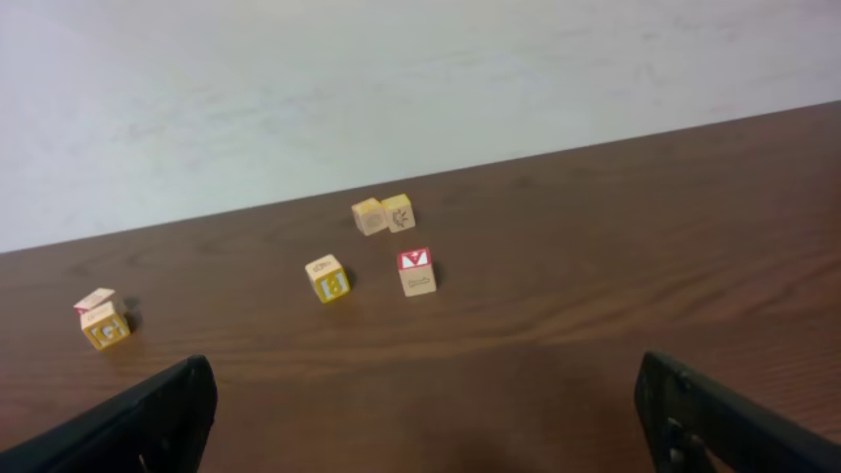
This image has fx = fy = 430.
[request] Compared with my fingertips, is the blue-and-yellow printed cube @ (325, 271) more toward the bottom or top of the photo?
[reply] top
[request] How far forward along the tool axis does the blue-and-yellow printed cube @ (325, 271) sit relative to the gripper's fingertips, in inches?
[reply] 10.8 in
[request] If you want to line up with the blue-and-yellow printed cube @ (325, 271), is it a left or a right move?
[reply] left
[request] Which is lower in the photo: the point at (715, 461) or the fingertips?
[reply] the point at (715, 461)
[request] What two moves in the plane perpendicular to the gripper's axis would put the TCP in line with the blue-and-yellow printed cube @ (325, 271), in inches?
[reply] left 3.4 in / down 4.9 in
